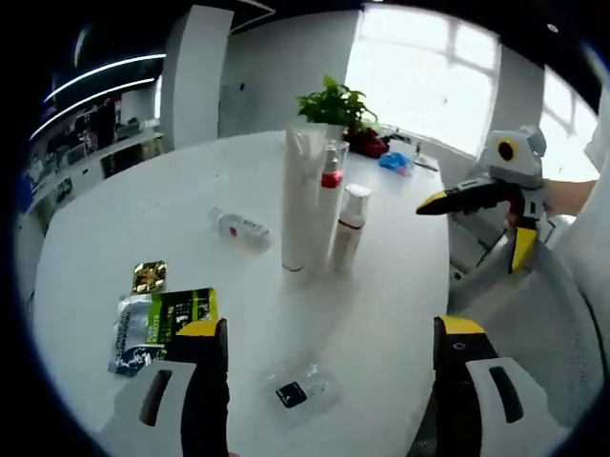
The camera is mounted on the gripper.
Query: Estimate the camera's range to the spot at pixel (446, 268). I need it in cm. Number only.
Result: 31.7
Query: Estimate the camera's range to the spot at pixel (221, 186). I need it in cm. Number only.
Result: 45.2
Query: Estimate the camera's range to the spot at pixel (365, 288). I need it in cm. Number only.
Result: 26.2
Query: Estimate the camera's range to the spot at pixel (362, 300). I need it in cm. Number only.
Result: 24.5
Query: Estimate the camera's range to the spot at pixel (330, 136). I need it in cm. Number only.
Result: 90.5
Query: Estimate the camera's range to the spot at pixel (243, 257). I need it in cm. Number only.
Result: 27.4
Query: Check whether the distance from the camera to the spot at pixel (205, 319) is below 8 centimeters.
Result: No
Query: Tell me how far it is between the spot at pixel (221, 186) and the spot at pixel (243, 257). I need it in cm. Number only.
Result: 27.5
